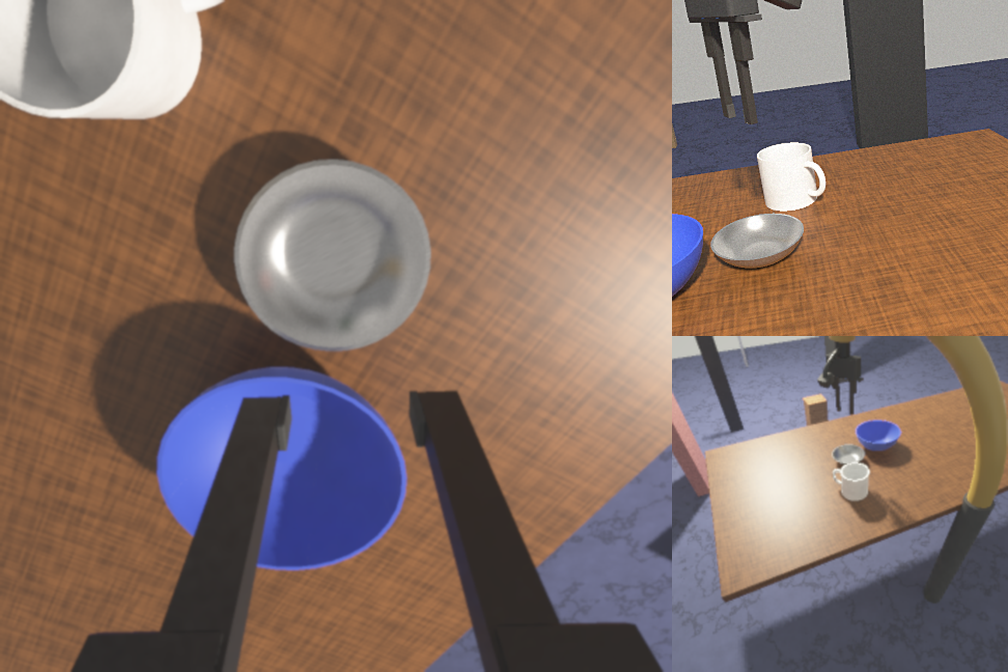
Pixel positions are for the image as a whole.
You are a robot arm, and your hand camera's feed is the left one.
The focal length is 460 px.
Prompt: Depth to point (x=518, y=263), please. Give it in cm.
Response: Close to 31.9 centimeters.

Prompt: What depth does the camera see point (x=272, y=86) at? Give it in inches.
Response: 10.9 inches.

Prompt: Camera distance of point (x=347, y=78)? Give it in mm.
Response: Point (x=347, y=78) sits about 273 millimeters away.

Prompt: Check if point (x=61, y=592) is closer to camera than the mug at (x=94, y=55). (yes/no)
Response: no

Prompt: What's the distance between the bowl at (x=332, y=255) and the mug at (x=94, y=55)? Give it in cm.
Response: About 18.3 centimeters, straight-line.

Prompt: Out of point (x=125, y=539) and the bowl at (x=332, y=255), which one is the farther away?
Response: I think point (x=125, y=539).

